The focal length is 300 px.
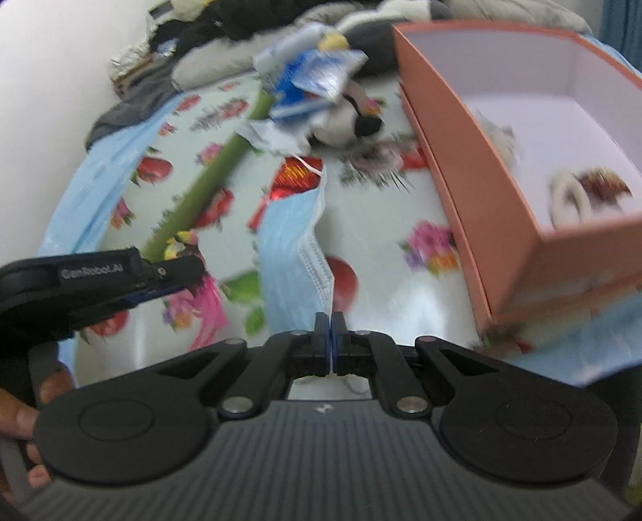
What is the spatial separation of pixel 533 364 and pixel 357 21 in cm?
51.6

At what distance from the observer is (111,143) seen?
2.100ft

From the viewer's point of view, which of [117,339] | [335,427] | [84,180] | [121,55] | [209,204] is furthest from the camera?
[121,55]

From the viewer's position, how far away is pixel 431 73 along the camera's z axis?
0.204 metres

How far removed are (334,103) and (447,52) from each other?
0.186 m

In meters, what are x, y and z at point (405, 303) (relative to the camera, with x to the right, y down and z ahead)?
(0.063, 0.044, 0.229)

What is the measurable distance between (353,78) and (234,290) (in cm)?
41.4

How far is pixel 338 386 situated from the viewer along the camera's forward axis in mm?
204

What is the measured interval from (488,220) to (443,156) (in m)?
0.100

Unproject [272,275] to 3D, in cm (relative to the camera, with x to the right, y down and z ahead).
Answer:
(-3.2, 1.7, 17.5)

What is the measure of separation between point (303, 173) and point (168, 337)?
233 mm

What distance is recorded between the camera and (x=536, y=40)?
0.267m

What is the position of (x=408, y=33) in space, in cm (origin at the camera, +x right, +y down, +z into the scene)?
(10.4, -27.3, 29.6)

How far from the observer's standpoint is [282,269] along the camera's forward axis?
0.174 meters

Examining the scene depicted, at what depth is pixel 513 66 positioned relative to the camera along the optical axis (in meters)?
0.313

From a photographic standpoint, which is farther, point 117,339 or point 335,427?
point 117,339

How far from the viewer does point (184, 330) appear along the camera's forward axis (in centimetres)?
26.3

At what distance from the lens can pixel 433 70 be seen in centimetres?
19.6

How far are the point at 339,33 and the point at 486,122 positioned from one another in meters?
0.264

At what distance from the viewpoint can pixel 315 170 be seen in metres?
0.334

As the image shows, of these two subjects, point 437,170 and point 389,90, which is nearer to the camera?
point 437,170

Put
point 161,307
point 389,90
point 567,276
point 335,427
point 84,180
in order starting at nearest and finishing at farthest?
point 335,427 → point 567,276 → point 161,307 → point 389,90 → point 84,180

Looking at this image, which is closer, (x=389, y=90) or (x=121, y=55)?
(x=389, y=90)
